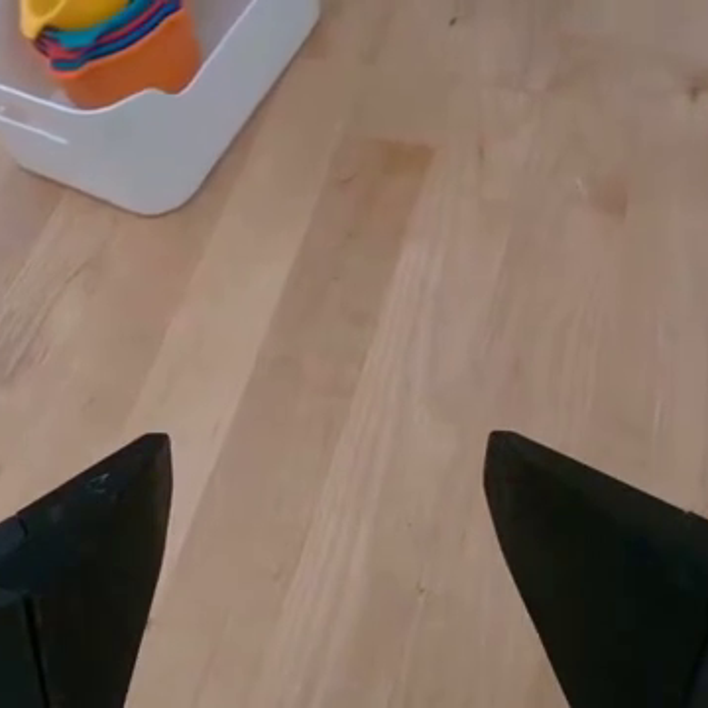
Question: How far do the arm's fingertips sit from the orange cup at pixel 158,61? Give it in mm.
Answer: 282 mm.

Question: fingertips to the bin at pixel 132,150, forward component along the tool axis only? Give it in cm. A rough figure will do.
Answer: 21 cm.

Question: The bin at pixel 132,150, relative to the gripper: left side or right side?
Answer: Left.

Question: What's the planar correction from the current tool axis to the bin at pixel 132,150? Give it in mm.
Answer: 76 mm left and 46 mm up.

